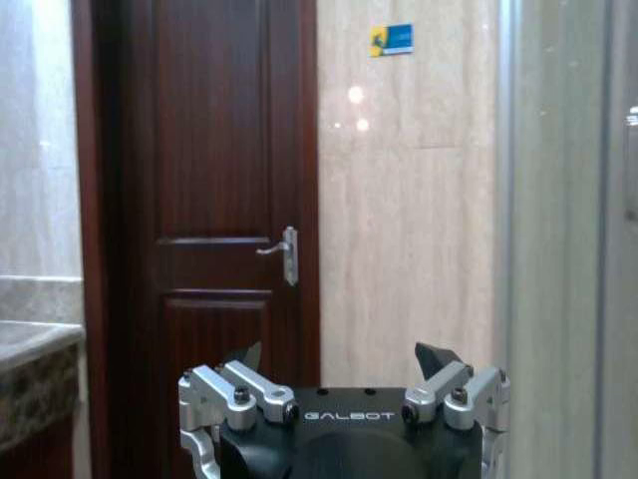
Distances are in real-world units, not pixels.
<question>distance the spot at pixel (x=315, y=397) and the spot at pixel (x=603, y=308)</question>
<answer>The estimated distance from the spot at pixel (x=603, y=308) to the spot at pixel (x=315, y=397) is 626 mm.</answer>
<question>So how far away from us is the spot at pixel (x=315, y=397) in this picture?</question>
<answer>The camera sees the spot at pixel (x=315, y=397) at a depth of 135 mm.</answer>
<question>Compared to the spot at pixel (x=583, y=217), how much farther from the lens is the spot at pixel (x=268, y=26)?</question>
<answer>The front-to-back separation from the spot at pixel (x=583, y=217) back to the spot at pixel (x=268, y=26) is 253 mm.</answer>
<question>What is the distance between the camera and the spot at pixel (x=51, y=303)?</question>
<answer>The spot at pixel (x=51, y=303) lies at roughly 1112 mm from the camera.</answer>
